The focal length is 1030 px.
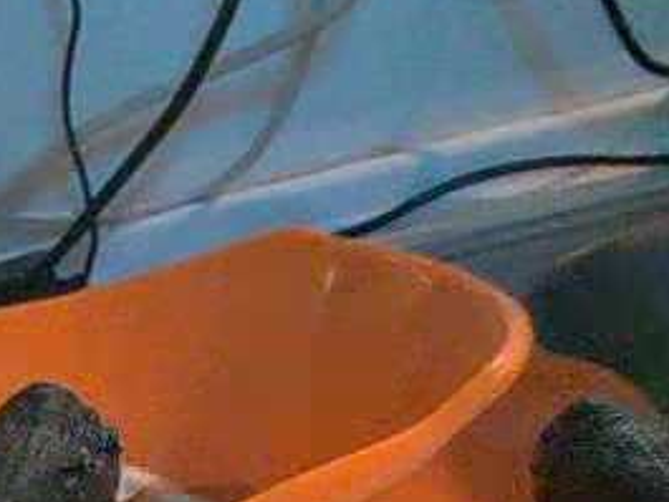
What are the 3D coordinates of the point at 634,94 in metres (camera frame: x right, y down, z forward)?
(0.154, -0.079, 0.560)

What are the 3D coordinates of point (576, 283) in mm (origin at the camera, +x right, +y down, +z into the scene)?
(104, 16, 458)

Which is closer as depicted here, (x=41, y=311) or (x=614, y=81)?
(x=41, y=311)

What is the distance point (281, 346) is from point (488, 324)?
0.09 meters

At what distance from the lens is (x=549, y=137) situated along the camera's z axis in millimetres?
554

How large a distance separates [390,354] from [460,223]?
0.28 m

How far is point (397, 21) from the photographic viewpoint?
1.730 ft

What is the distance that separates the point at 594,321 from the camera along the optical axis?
0.46 meters

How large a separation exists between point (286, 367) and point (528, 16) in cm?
32.1

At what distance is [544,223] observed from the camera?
19.38 inches

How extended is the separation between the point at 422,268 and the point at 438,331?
2.1 centimetres

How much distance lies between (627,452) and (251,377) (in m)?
0.20

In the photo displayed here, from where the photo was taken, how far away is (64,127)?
500 millimetres

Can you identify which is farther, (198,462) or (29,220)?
(29,220)

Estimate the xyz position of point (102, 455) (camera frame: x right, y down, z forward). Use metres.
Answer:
(-0.023, 0.020, 0.098)

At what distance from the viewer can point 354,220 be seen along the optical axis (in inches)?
21.21

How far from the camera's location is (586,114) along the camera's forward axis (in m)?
0.56

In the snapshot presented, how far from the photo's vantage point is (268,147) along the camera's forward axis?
1.758ft

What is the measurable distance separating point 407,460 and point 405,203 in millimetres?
398

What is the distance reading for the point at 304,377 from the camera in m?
0.27
